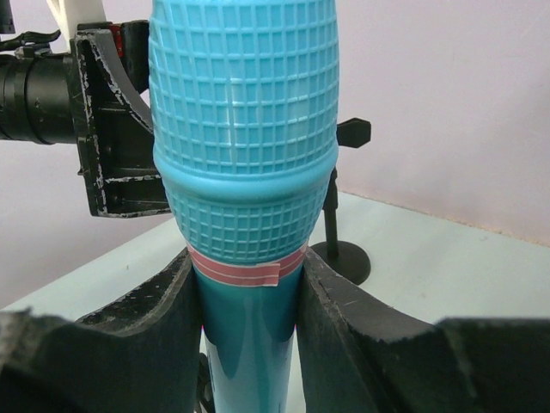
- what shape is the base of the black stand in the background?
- It's a round, flat disc.
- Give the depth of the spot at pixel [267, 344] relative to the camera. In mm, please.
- Approx. 120 mm.
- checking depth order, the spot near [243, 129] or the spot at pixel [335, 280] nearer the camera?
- The spot near [243, 129].
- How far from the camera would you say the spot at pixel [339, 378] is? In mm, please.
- Approx. 73 mm.
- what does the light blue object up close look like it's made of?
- plastic
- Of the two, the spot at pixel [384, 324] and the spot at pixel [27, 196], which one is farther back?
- The spot at pixel [27, 196].
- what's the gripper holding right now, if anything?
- a light blue object with a grid texture
